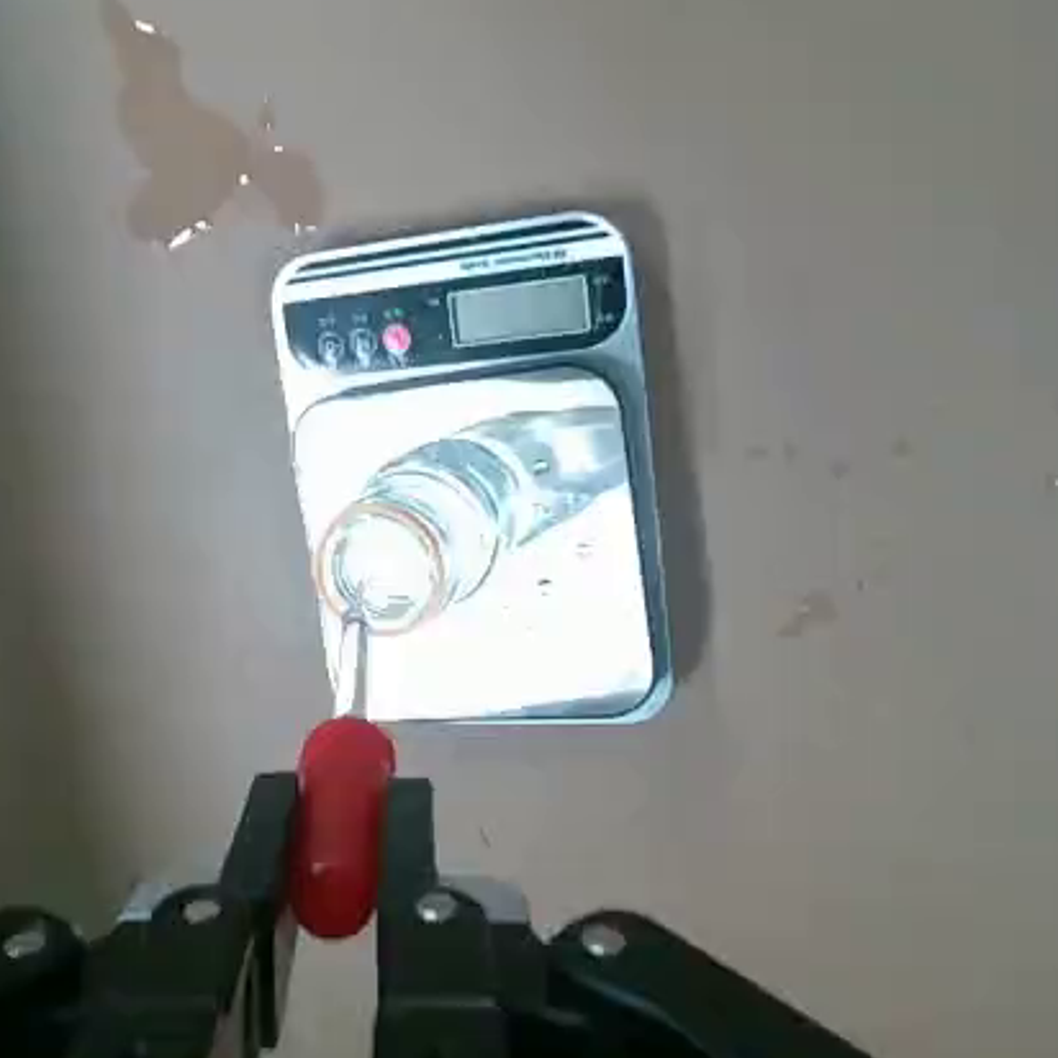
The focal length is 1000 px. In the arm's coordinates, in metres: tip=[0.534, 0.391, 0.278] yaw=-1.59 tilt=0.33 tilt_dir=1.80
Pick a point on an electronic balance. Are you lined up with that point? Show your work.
Electronic balance: at (566, 653)
Where the gripper would land: (578, 501)
Error right in the picture: about -0.004 m
Error up in the picture: about -0.063 m
Picture right, in the arm's axes = (cos(yaw), sin(yaw)) = (cos(-1.59), sin(-1.59)) = (-0.019, -1.000)
Picture up, in the arm's axes = (-sin(yaw), cos(yaw)) = (1.000, -0.019)
Move = error right * picture right + error up * picture up = -0.004 * (-0.019, -1.000) + (-0.063) * (1.000, -0.019) = (-0.063, 0.005) m
Goal = tip + move = (0.534, 0.391) + (-0.063, 0.005) = (0.471, 0.396) m
Distance to move = sqrt((-0.063)^2 + 0.005^2) = 0.063 m
Lined up (within 0.02 m)? 0.063 >= 0.02, so no
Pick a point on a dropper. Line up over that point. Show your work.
Dropper: at (340, 846)
Where the gripper would land: (578, 501)
Error right in the picture: about 0.006 m, after correcting for the viewing angle (in raw pixels, the point is left of the landing spot)
Error up in the picture: about 0.008 m, after correcting for the viewing angle (in raw pixels, the point is below the landing spot)
Picture right, in the arm's axes = (cos(yaw), sin(yaw)) = (cos(-1.59), sin(-1.59)) = (-0.019, -1.000)
Picture up, in the arm's axes = (-sin(yaw), cos(yaw)) = (1.000, -0.019)
Move = error right * picture right + error up * picture up = 0.006 * (-0.019, -1.000) + 0.008 * (1.000, -0.019) = (0.008, -0.006) m
Goal = tip + move = (0.534, 0.391) + (0.008, -0.006) = (0.542, 0.385) m
Distance to move = sqrt(0.008^2 + (-0.006)^2) = 0.010 m
Lined up before moving (within 0.02 m)? 0.010 < 0.02, so yes
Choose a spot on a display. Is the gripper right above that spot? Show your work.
Display: at (520, 314)
Where the gripper would land: (578, 501)
Error right in the picture: about -0.026 m
Error up in the picture: about 0.071 m
Picture right, in the arm's axes = (cos(yaw), sin(yaw)) = (cos(-1.59), sin(-1.59)) = (-0.019, -1.000)
Picture up, in the arm's axes = (-sin(yaw), cos(yaw)) = (1.000, -0.019)
Move = error right * picture right + error up * picture up = -0.026 * (-0.019, -1.000) + 0.071 * (1.000, -0.019) = (0.071, 0.025) m
Goal = tip + move = (0.534, 0.391) + (0.071, 0.025) = (0.605, 0.416) m
Distance to move = sqrt(0.071^2 + 0.025^2) = 0.075 m
Lined up (within 0.02 m)? 0.075 >= 0.02, so no
